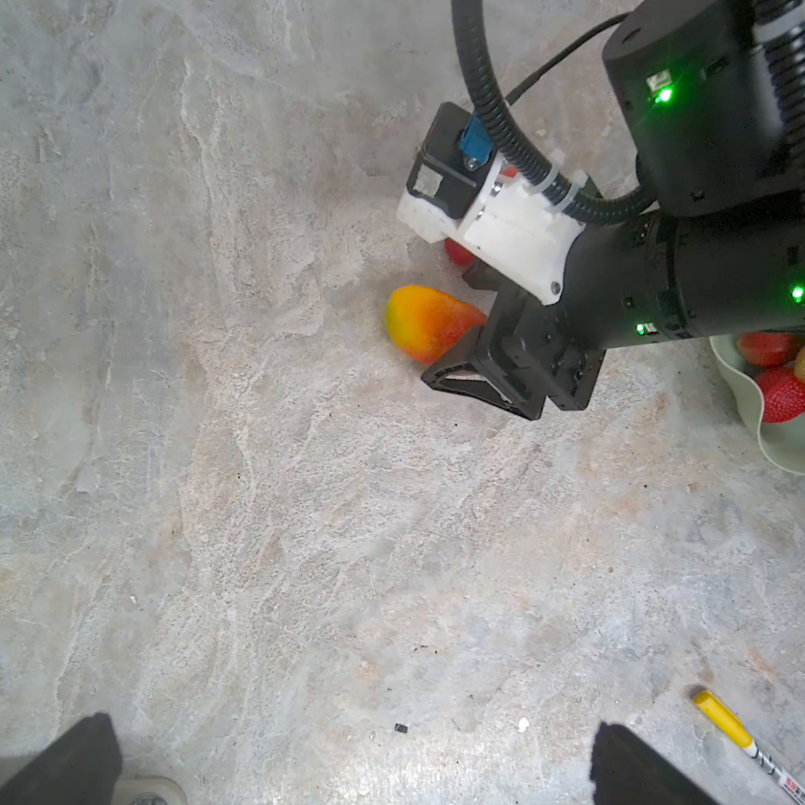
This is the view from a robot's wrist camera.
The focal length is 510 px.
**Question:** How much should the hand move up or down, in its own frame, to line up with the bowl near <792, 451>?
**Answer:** down: 91 mm

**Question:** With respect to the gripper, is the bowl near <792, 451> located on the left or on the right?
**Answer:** right

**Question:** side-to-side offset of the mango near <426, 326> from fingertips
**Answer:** right: 50 mm

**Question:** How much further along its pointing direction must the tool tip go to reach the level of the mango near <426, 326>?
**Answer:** roughly 285 mm

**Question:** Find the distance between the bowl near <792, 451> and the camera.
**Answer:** roughly 380 mm

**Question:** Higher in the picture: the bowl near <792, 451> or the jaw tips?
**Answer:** the bowl near <792, 451>

